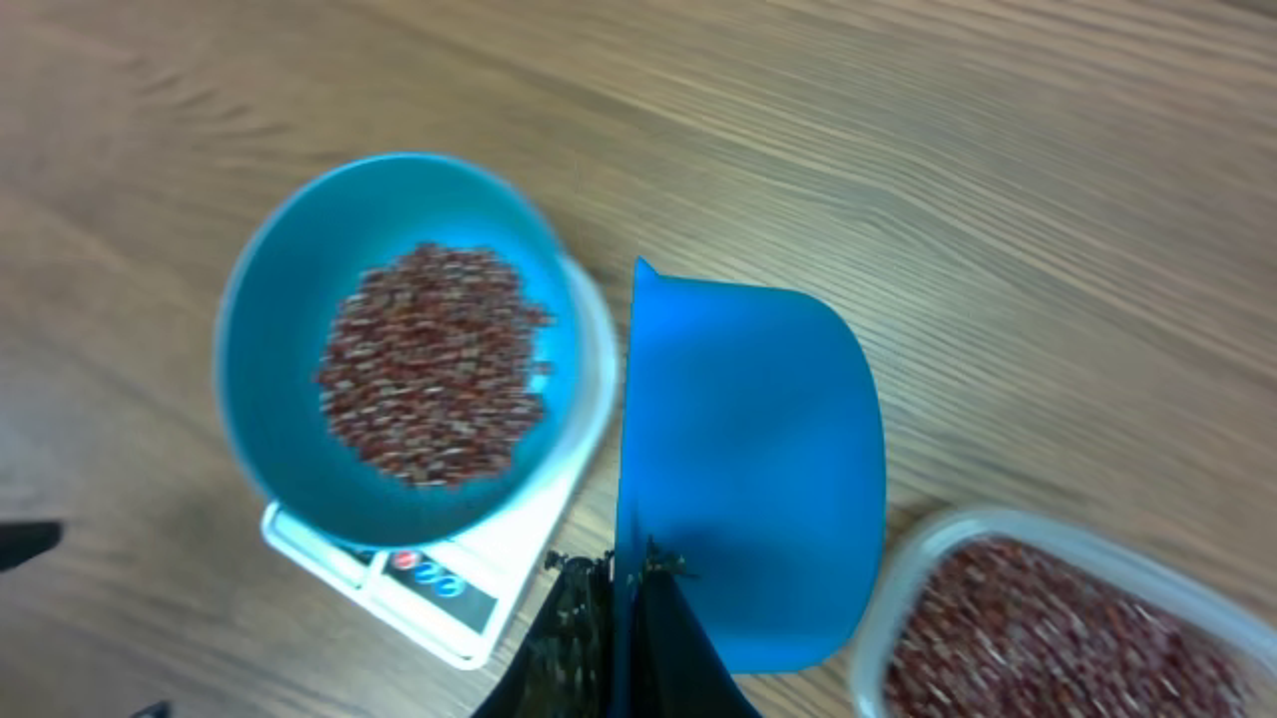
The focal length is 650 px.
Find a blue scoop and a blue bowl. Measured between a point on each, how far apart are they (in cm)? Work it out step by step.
Blue scoop: pixel (751, 449), depth ≈ 10.0 cm
Blue bowl: pixel (392, 202), depth ≈ 30.5 cm
Gap across the image ≈ 15.8 cm
Depth gap = 30.5 - 10.0 = 20.5 cm
Straight-line distance = sqrt(gap across the image^2 + depth gap^2) = sqrt(15.8^2 + 20.5^2) = 25.9 cm
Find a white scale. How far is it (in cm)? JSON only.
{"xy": [441, 589], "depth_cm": 34.3}
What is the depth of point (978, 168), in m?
0.333
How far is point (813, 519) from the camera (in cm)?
10.0
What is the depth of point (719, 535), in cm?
9.8
